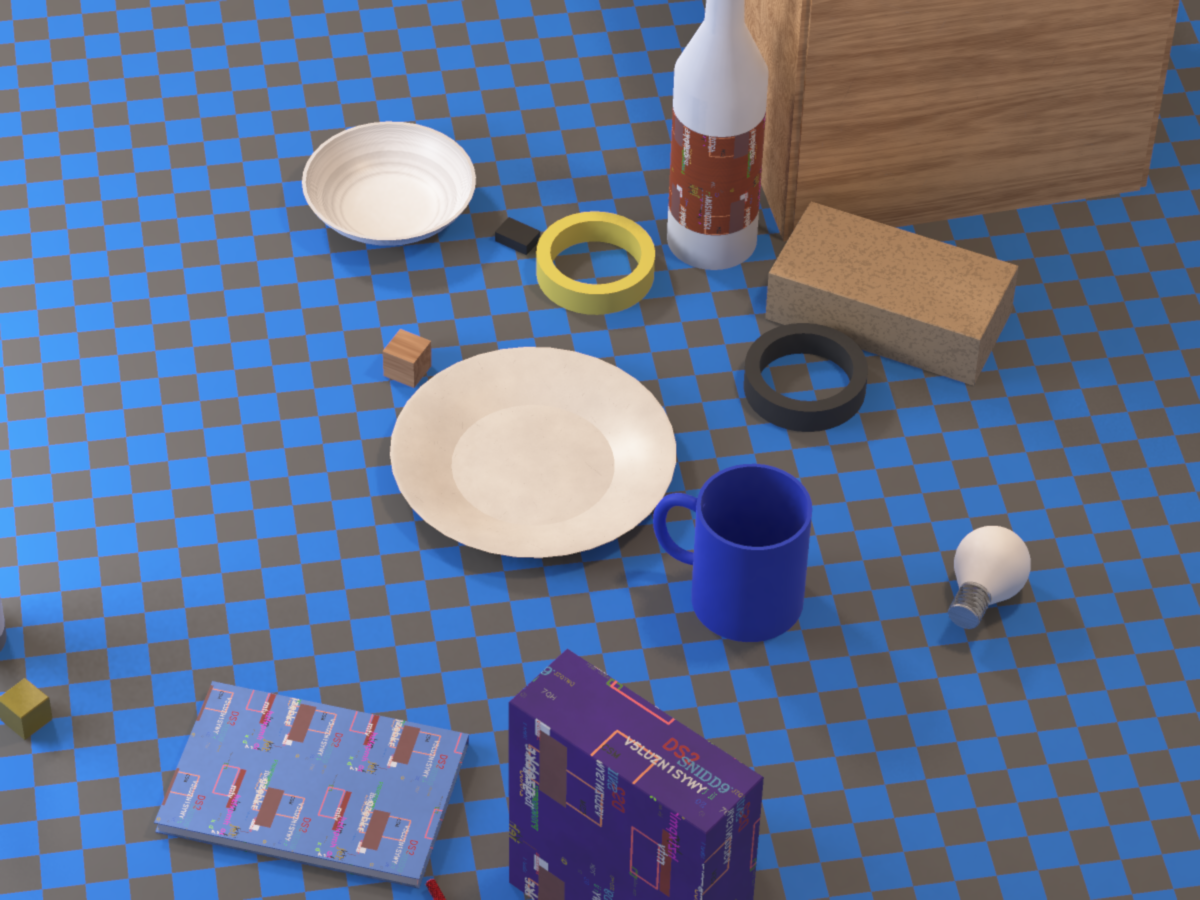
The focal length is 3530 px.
Q: distance between the cube near [407, 358] and the block near [517, 236]? Reply in plain English.
Answer:
approx 0.18 m
So how far away from us is the cube near [407, 358] in this picture? Reply in plain English.
Answer:
That's 2.84 m.
If I'm looking through this camera, how far away is pixel [422, 132]? Reply in plain English.
Answer:
The camera is 3.02 m from pixel [422, 132].
What distance is pixel [425, 166] from the camera at? Reply in plain English.
Answer:
It's roughly 3.02 m from the lens.
Give me the direct distance from the mug near [745, 550] to the box near [622, 797]. Reply in plain English.
Answer:
About 0.32 m, straight-line.
Next, the distance between pixel [179, 247] and pixel [148, 711]. Reply in plain English.
Answer:
Close to 0.50 m.
Could you estimate how far the box near [622, 797] is from the camera? Reply in plain English.
Answer:
2.35 m, roughly.
